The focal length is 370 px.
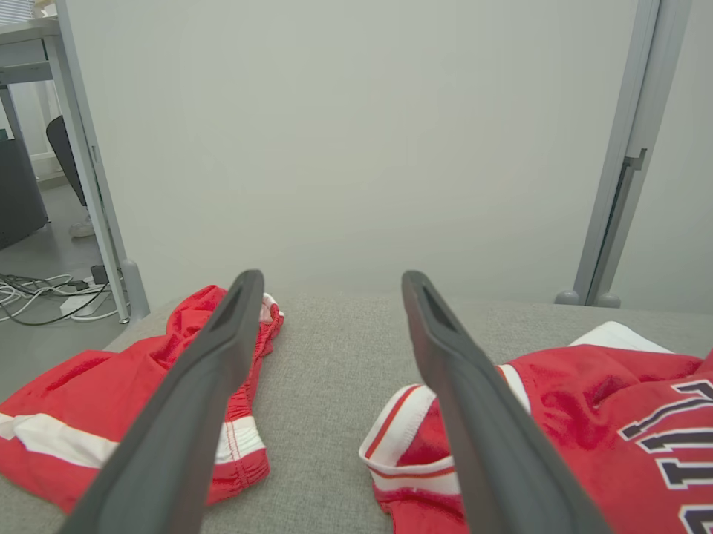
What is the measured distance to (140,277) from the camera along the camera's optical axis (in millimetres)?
879

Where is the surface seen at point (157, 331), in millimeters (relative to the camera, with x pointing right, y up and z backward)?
(-216, -71, -390)

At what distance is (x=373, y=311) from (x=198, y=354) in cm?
34.6

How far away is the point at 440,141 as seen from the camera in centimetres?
62.7

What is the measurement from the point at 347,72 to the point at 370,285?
404 mm

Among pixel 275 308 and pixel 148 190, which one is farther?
pixel 148 190

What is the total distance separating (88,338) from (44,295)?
39.2 cm

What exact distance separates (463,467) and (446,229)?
0.650 meters

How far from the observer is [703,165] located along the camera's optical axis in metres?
0.574

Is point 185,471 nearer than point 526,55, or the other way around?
point 185,471

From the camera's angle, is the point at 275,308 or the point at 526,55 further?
the point at 526,55

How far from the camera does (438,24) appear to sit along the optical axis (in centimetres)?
55.6

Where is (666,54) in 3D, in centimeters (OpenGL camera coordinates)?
(46.0, 31.6, -52.4)

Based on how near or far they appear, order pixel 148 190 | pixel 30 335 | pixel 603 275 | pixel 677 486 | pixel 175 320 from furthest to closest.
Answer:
pixel 30 335 > pixel 148 190 > pixel 603 275 > pixel 175 320 > pixel 677 486

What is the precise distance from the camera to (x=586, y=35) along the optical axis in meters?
0.530

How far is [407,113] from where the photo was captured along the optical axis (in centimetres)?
61.8

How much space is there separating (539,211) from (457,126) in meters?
0.209

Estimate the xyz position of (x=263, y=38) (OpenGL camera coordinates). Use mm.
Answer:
(-159, 394, -604)

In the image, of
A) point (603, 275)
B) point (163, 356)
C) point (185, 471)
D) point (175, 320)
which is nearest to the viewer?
point (185, 471)

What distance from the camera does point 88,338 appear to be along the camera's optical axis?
986mm

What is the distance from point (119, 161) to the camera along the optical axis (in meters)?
0.752

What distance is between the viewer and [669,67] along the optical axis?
1.737 ft

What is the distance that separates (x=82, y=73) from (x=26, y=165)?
1.439 meters
